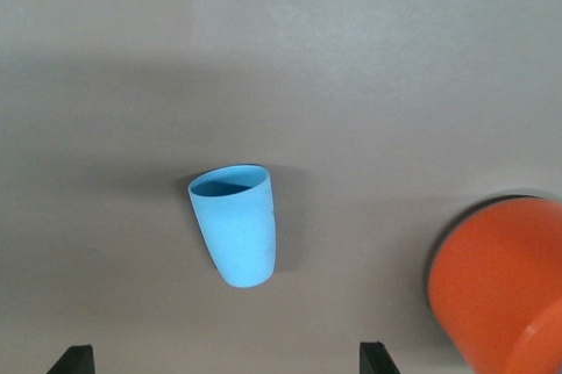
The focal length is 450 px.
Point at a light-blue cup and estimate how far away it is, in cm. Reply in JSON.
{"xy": [225, 216], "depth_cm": 39.4}
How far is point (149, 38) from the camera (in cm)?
41.9
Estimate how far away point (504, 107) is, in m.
0.43
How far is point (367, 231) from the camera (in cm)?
47.3
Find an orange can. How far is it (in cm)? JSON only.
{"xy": [527, 277], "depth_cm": 35.0}
